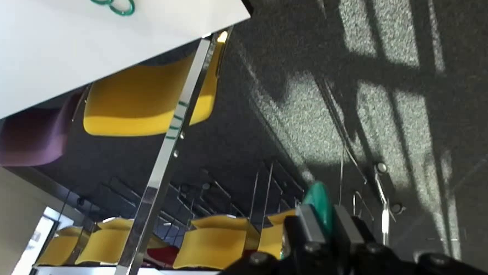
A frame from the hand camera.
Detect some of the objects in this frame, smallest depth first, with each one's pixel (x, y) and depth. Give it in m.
1. yellow chair: [137, 100], 1.119 m
2. yellow chair: [271, 239], 2.131 m
3. yellow chair: [218, 248], 2.282 m
4. yellow chair: [220, 221], 2.416 m
5. yellow chair: [104, 246], 2.796 m
6. yellow chair: [60, 248], 3.299 m

